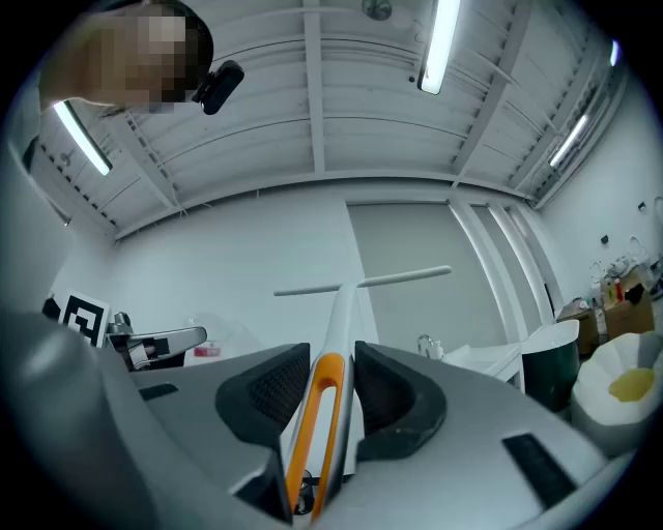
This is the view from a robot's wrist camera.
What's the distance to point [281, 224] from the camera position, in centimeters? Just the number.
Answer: 138.3
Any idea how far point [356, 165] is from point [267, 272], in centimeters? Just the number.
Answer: 143.8
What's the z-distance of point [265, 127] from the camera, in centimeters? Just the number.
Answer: 109.2
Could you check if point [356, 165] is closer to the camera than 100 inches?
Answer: Yes.
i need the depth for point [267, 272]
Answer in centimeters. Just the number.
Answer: 117.1
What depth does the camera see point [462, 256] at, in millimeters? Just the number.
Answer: 1472
